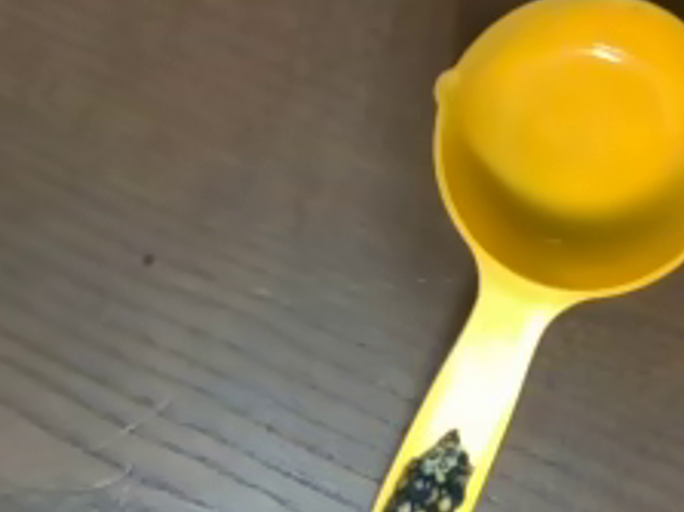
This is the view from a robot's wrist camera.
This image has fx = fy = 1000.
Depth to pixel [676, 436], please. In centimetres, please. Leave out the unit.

23.7

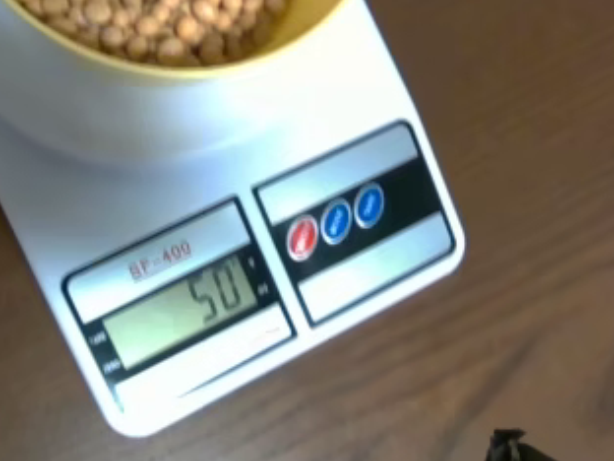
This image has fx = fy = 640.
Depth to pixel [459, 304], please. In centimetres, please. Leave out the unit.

27.6

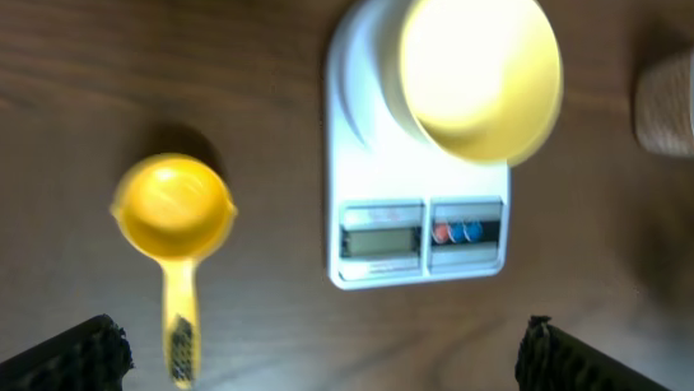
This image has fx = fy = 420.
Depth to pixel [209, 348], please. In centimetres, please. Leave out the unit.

28.2

